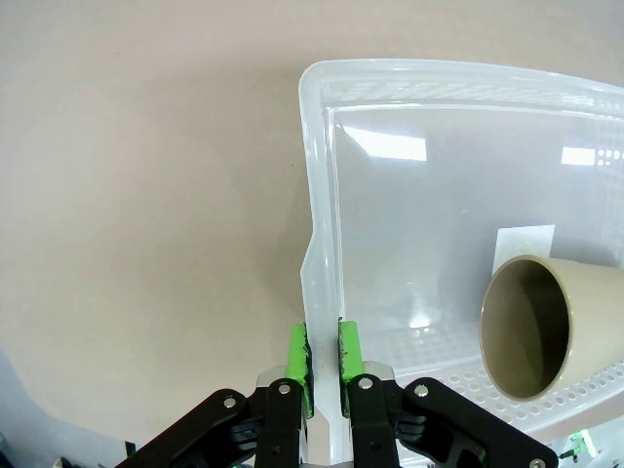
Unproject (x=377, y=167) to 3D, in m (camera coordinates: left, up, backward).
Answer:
(-0.037, 0.040, -0.193)

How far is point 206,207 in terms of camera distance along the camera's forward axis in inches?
8.94

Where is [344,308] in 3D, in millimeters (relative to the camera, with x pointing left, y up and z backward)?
(-22, -47, -233)

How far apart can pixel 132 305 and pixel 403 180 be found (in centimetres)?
22.9

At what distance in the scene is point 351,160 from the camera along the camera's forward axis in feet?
0.63

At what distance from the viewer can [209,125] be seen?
0.21 metres

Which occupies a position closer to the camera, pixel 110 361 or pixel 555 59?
pixel 555 59

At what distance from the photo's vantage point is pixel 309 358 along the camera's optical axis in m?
0.12

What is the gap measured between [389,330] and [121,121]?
237 mm

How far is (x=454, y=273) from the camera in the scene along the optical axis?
0.718 ft

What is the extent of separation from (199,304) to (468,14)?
0.27 meters

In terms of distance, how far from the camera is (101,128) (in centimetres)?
21.1

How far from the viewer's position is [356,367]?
0.368ft

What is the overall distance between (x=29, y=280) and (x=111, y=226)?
0.455 feet

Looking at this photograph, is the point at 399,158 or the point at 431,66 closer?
the point at 431,66

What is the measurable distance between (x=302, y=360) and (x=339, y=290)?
113 mm

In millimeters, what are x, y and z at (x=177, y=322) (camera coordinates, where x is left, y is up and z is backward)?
(107, -67, -264)

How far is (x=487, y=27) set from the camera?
17.1 centimetres

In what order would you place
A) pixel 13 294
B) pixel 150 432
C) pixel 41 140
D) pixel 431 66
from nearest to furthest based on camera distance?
pixel 431 66 < pixel 41 140 < pixel 13 294 < pixel 150 432

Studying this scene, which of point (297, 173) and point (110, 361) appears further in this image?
point (110, 361)

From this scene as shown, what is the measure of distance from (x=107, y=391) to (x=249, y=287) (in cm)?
22.7

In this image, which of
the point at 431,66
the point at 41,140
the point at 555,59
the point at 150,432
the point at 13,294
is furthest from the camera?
the point at 150,432

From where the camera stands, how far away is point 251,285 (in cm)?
24.6
